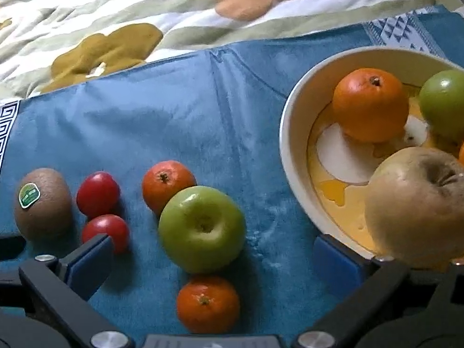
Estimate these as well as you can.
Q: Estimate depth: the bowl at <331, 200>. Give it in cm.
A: 22.7 cm
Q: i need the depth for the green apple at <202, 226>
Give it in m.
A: 0.193 m
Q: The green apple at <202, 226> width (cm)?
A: 5.0 cm
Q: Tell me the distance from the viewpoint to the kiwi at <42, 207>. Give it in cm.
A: 22.9 cm
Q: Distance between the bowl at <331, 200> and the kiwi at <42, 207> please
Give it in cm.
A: 20.1 cm
